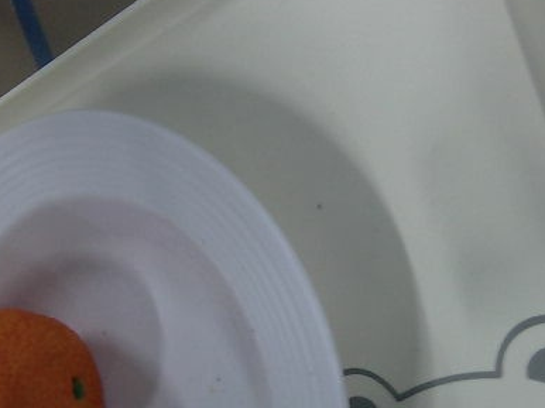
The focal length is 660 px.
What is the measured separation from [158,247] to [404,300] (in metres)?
0.104

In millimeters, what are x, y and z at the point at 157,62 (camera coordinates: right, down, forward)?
(-44, -55, 266)

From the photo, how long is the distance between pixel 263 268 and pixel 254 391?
5.6 centimetres

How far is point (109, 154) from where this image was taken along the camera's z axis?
24.7 centimetres

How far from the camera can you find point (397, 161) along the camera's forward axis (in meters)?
0.212

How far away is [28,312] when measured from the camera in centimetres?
26.9

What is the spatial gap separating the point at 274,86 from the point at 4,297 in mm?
150

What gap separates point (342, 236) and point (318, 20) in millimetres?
74

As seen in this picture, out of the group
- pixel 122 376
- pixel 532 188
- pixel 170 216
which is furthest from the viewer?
pixel 122 376

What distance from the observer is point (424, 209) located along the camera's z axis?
20.8 cm

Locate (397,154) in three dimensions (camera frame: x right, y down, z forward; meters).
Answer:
(0.041, -0.016, 0.212)

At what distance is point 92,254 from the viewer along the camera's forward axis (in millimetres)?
279

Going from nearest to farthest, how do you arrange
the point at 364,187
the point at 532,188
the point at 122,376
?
the point at 532,188
the point at 364,187
the point at 122,376

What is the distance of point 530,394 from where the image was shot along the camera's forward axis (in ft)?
0.624

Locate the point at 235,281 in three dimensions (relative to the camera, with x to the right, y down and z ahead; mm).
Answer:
(-13, 26, 223)

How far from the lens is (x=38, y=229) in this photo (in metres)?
0.274

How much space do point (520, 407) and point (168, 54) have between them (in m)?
0.181

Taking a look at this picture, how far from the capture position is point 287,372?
21.3cm

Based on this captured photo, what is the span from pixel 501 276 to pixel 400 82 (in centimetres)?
6.9

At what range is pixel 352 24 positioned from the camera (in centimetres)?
22.1

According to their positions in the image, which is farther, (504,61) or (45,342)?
(45,342)

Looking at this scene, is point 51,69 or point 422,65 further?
point 51,69

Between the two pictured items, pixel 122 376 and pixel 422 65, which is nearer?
pixel 422 65
